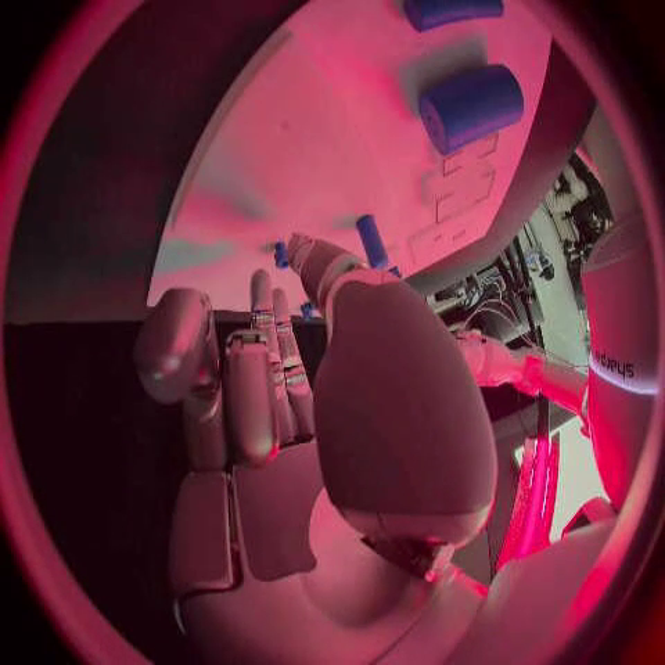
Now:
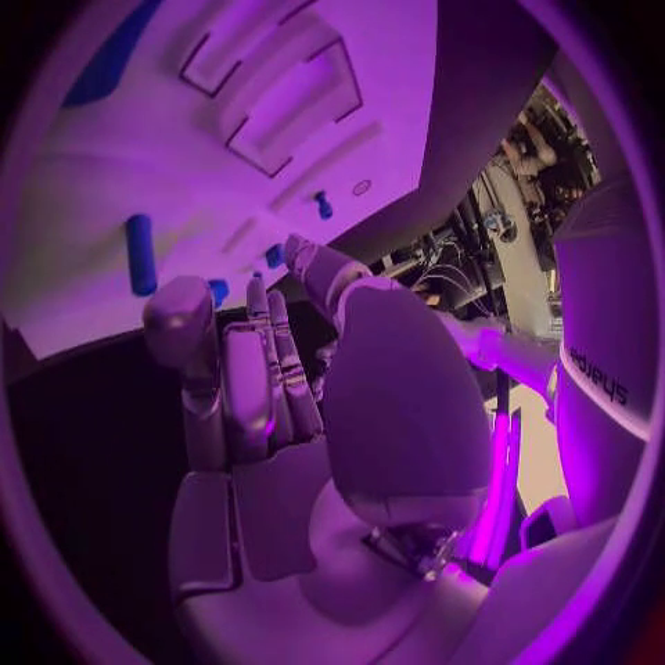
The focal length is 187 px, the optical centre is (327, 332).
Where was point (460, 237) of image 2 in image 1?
[505, 276]
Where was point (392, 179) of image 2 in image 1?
[471, 230]
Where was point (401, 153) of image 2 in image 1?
[482, 213]
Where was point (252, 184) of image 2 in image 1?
[408, 222]
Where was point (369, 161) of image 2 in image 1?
[465, 218]
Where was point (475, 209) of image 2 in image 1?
[518, 249]
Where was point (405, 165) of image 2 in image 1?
[481, 221]
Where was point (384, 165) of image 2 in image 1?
[471, 221]
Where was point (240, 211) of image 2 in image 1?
[391, 237]
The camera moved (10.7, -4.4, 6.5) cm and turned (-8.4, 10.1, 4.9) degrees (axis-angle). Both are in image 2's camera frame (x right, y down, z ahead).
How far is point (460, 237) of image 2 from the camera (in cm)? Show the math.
Match in image 1: (505, 276)
Lens distortion: too large to triangulate
Depth ~ 55.4 cm
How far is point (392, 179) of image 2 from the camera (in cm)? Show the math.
Match in image 1: (471, 230)
Lens distortion: too large to triangulate
Depth ~ 19.4 cm
